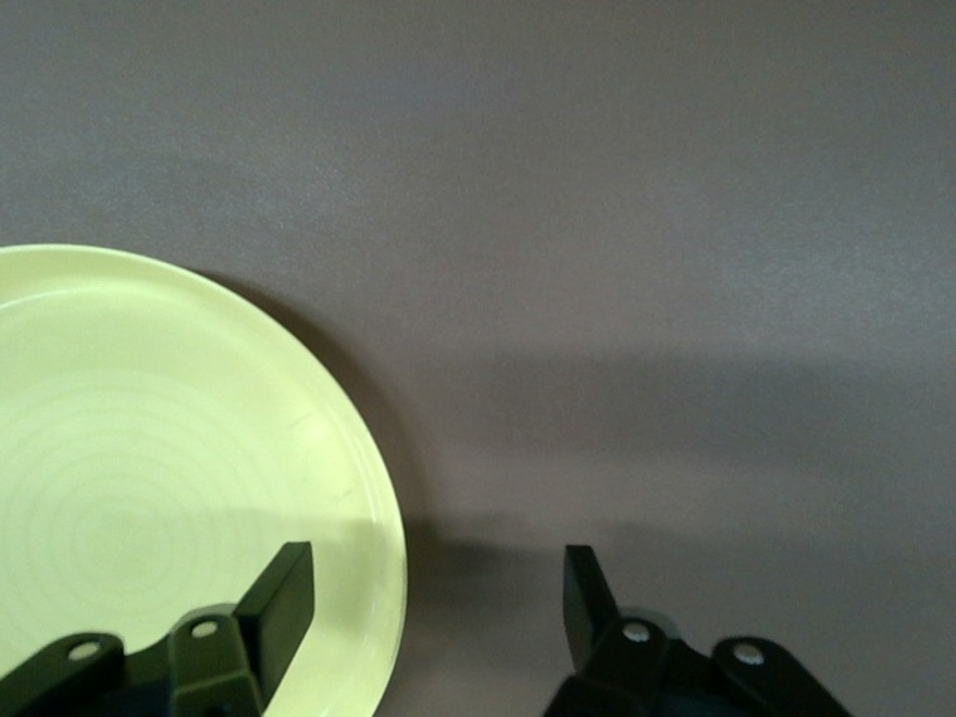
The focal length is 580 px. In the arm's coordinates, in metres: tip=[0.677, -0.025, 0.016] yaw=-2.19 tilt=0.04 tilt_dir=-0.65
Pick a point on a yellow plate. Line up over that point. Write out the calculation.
Yellow plate: pixel (148, 477)
Where the gripper would land: (446, 548)
Error right in the image ~ -0.089 m
Error up in the image ~ 0.025 m
Image right, in the arm's axes = (cos(yaw), sin(yaw)) = (cos(-2.19), sin(-2.19)) = (-0.580, -0.814)
Image up, in the arm's axes = (-sin(yaw), cos(yaw)) = (0.814, -0.580)
Move = error right * image right + error up * image up = -0.089 * (-0.580, -0.814) + 0.025 * (0.814, -0.580) = (0.072, 0.058) m
Target = tip + move = (0.677, -0.025) + (0.072, 0.058) = (0.749, 0.033) m
Length of the move = sqrt(0.072**2 + 0.058**2) = 0.092 m
Lined up already (within 0.02 m)? 0.092 >= 0.02, so no
